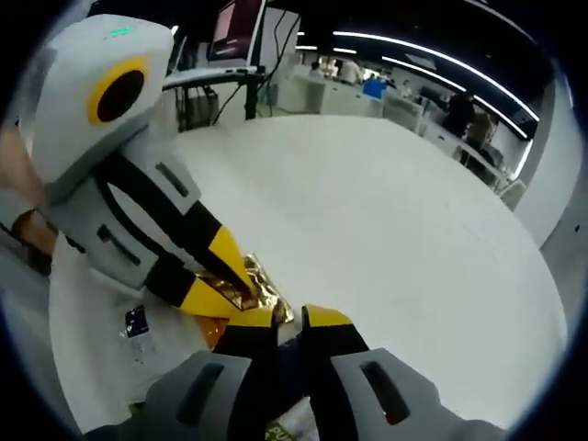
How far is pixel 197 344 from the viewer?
0.10 meters

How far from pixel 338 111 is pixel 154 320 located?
2751 millimetres

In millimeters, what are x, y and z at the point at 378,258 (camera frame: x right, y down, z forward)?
(86, 37, 176)

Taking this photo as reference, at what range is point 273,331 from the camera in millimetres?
83

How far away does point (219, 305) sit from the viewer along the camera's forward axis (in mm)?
100

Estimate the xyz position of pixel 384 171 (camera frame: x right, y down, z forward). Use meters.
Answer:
(0.172, -0.092, 0.322)

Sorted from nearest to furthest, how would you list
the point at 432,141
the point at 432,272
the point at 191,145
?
the point at 432,272 < the point at 191,145 < the point at 432,141

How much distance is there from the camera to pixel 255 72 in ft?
1.11

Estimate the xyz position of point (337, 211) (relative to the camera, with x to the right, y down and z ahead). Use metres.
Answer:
(0.053, -0.011, 0.217)

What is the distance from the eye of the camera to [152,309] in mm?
110

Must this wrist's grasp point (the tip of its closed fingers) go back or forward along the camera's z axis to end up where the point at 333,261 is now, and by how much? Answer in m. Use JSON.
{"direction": "forward", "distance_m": 0.040}

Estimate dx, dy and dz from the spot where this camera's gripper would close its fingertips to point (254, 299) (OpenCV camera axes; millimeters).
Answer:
(-37, 1, 5)

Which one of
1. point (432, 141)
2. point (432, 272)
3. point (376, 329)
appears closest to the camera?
point (376, 329)

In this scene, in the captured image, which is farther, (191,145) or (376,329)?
(191,145)

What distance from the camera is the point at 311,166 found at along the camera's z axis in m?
0.29

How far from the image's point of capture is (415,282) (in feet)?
0.52

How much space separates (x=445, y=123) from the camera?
242.3cm

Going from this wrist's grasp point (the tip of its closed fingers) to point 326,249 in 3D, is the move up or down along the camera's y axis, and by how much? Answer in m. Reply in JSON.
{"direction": "up", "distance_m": 0.029}

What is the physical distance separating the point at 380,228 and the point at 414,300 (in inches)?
3.65

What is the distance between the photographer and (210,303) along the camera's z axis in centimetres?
9.7

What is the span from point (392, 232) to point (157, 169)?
0.23m

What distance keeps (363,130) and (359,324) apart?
53.8 centimetres

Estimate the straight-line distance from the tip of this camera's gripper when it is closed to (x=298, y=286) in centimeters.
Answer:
2.0

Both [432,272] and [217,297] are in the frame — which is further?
[432,272]

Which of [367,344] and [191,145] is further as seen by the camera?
[191,145]

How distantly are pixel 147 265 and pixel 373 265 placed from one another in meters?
0.18

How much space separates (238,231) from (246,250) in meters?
0.02
